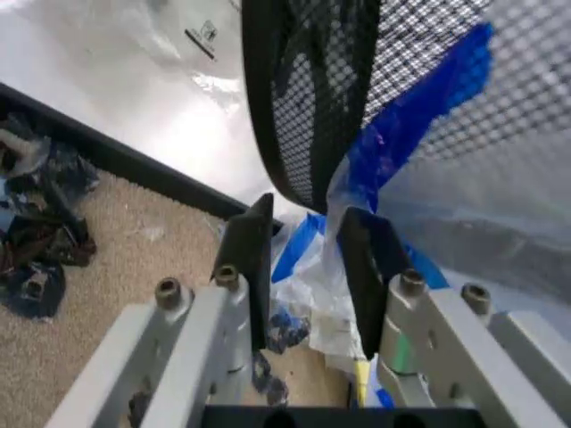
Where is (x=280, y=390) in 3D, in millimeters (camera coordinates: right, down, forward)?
(-7, 246, 542)

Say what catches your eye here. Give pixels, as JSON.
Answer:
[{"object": "blue strip", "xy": [393, 133]}, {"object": "mesh", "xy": [302, 99]}]

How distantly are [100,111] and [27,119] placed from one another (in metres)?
0.078

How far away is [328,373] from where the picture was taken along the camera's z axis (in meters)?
0.671

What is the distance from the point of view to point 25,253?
1.028ft

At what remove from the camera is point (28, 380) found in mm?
285

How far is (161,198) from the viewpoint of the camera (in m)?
0.485

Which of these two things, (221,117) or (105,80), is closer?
(105,80)

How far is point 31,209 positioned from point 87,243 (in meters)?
0.063

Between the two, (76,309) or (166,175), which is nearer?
(76,309)

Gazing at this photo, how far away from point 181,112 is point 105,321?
0.223 m

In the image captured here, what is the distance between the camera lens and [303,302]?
584mm

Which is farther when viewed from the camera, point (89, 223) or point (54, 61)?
point (89, 223)

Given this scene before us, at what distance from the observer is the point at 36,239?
32.4 centimetres

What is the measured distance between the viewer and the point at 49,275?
32.7cm

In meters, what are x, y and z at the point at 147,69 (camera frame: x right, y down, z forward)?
(-0.159, -0.128, 0.335)

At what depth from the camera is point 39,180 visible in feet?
1.138

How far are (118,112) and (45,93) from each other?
0.245 feet
